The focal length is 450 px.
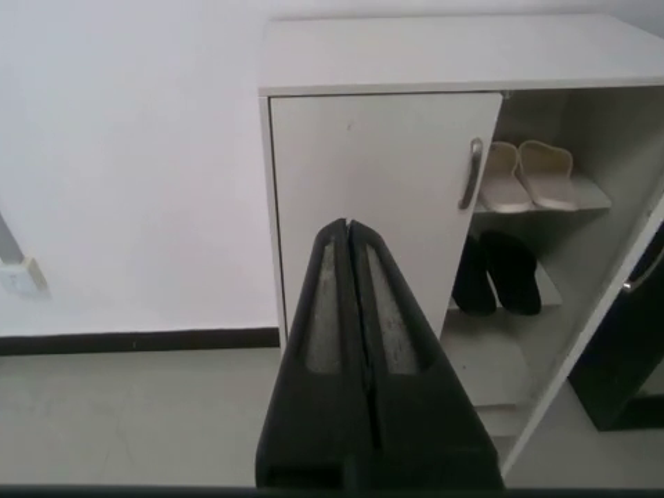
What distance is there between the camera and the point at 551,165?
2.381 ft

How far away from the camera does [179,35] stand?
2.242 feet

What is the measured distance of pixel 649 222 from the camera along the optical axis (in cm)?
61.2

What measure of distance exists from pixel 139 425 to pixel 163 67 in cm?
76.1

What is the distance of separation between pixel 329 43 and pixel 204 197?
406mm

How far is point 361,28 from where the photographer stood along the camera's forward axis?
0.637 m

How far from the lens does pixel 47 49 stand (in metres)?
0.676

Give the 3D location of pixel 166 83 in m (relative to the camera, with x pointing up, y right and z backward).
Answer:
(0.268, -0.269, -0.727)

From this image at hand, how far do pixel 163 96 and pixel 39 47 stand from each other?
7.48 inches

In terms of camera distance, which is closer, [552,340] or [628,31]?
[628,31]

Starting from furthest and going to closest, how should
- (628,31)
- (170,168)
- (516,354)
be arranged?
(516,354) → (170,168) → (628,31)

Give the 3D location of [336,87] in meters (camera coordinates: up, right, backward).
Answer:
(0.162, 0.004, -0.462)

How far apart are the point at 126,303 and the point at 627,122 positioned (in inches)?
39.74

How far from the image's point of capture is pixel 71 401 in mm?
1029

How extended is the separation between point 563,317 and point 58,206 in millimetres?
957

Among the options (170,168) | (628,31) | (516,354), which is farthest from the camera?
(516,354)

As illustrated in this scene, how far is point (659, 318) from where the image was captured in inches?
31.59

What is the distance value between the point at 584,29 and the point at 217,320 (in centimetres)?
90.0

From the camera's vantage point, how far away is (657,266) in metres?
0.802

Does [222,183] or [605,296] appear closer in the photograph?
[605,296]

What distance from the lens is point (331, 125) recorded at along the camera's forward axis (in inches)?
19.13

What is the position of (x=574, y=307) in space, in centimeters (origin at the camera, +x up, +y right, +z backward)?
(-10.0, 41.0, -78.6)
